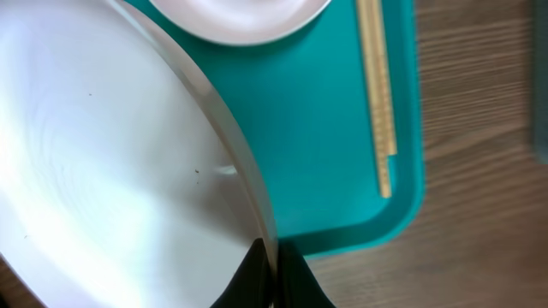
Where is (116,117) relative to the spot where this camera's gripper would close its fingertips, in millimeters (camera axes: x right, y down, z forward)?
(-54, -46, 0)

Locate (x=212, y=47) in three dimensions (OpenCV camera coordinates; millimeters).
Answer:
(-42, -73, 189)

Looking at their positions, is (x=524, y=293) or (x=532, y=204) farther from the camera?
(x=524, y=293)

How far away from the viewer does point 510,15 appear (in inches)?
7.37

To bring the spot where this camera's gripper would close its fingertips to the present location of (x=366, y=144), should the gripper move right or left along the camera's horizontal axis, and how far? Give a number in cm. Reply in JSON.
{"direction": "right", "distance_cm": 7.0}

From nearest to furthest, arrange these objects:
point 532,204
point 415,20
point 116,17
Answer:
point 116,17, point 415,20, point 532,204

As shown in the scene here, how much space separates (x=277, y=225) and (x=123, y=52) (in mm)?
172

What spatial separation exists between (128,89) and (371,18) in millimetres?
161

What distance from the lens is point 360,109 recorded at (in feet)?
0.66

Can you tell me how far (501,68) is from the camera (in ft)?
0.64

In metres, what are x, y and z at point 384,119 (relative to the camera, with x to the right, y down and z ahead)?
(0.080, -0.026, 0.202)

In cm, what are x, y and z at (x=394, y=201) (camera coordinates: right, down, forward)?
(9.4, 3.7, 21.7)

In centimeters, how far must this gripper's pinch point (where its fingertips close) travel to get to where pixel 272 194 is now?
12.3

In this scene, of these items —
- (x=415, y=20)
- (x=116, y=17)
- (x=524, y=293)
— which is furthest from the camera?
(x=524, y=293)

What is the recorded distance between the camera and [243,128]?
0.671 ft

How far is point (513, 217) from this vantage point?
227mm

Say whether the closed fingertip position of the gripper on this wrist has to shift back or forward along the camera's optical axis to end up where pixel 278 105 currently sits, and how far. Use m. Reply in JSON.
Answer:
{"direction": "forward", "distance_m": 0.105}

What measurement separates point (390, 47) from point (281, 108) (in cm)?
8.5

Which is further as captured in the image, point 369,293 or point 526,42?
point 369,293

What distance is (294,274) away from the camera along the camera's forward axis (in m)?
0.07

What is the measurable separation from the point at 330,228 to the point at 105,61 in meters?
0.19

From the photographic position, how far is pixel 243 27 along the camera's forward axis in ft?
0.57

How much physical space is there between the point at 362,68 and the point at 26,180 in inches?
7.74

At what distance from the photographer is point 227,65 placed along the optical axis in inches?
7.58

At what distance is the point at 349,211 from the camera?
0.22 m

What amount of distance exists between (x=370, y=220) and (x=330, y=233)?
0.112 ft

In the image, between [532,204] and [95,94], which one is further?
[532,204]
